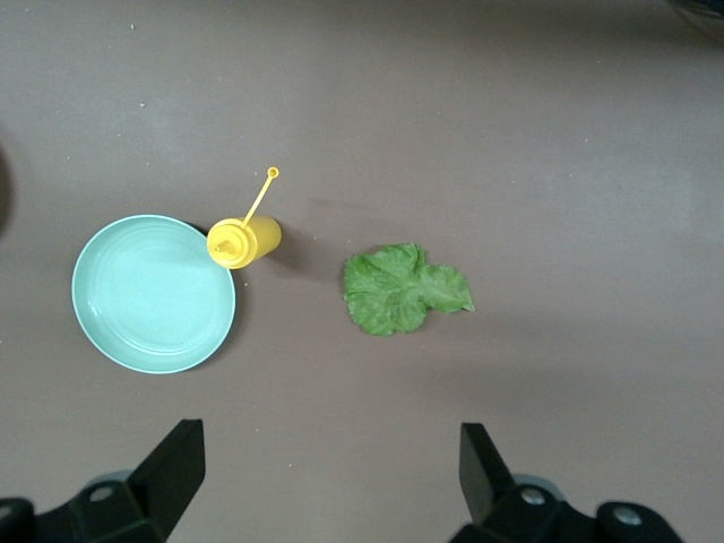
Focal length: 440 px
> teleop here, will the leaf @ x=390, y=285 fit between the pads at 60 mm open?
No
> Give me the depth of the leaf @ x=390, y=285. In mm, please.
The distance between the lens and the leaf @ x=390, y=285 is 551 mm.
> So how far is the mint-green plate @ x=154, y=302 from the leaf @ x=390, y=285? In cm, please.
Taking depth into account, the mint-green plate @ x=154, y=302 and the leaf @ x=390, y=285 are 30.0 cm apart.
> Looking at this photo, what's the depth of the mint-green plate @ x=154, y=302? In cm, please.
The mint-green plate @ x=154, y=302 lies at roughly 55.3 cm from the camera.
